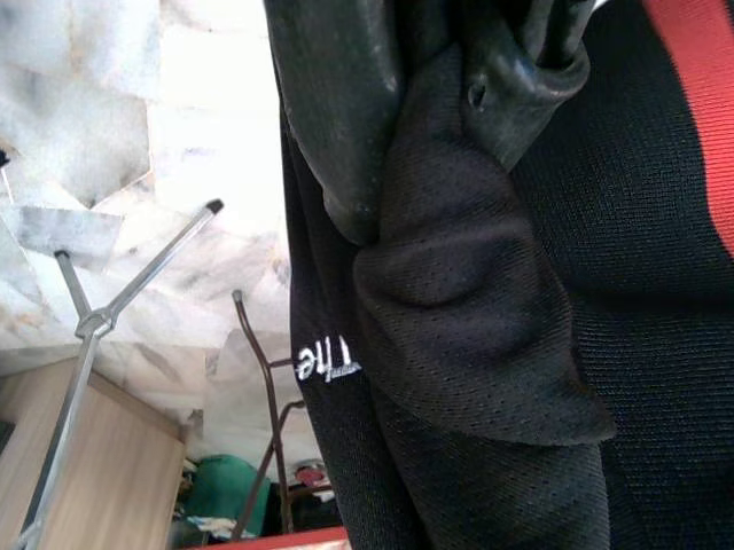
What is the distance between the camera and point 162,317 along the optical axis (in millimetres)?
1303

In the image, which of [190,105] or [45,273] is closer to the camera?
[190,105]

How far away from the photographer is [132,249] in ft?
3.653

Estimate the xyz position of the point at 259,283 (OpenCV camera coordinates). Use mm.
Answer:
(-285, -2, 1219)

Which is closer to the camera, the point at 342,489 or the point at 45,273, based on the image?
the point at 342,489

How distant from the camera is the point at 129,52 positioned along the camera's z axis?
801 millimetres

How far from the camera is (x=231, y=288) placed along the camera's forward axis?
4.017 feet

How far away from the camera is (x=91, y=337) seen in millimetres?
862

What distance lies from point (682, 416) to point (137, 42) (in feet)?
3.124

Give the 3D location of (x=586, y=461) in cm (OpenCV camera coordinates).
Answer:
(2.9, 2.3, 6.1)

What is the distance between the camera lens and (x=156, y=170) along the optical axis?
0.961 m

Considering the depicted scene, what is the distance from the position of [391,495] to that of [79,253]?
4.139 feet

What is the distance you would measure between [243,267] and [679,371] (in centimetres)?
114.6

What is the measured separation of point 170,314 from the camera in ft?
4.239

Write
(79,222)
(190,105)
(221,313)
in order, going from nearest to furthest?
1. (190,105)
2. (79,222)
3. (221,313)

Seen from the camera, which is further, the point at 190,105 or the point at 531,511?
the point at 190,105

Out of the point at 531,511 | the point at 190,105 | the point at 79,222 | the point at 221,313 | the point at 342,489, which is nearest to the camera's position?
the point at 531,511

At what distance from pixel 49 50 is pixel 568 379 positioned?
1028 mm

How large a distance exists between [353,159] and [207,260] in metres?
1.162

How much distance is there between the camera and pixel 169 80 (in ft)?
2.749

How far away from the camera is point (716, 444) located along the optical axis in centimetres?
9.1

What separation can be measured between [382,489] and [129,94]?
975 mm

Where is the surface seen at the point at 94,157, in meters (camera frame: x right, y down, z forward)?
(-0.561, -0.262, 0.936)
